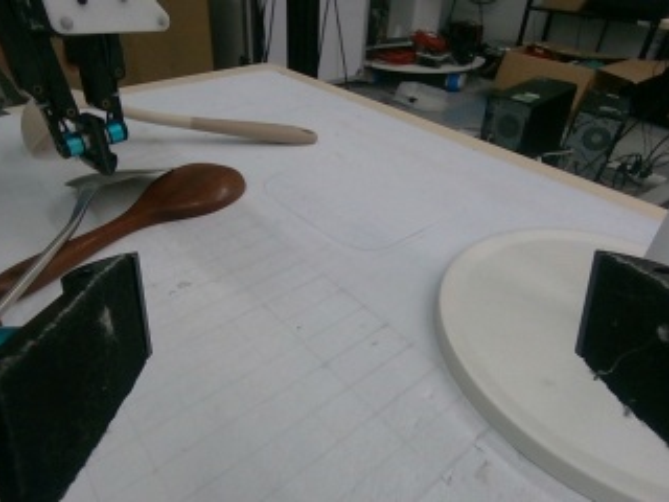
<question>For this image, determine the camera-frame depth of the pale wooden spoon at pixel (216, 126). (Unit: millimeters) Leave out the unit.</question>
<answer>461</answer>
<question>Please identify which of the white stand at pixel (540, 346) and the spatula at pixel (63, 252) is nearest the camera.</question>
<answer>white stand</answer>
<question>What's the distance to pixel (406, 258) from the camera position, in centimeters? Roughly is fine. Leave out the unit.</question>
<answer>32</answer>
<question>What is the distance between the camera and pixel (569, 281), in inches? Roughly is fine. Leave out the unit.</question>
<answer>12</answer>
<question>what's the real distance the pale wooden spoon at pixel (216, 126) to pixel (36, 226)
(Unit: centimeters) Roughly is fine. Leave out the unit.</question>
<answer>20</answer>
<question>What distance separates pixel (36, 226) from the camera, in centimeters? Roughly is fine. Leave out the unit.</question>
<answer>34</answer>
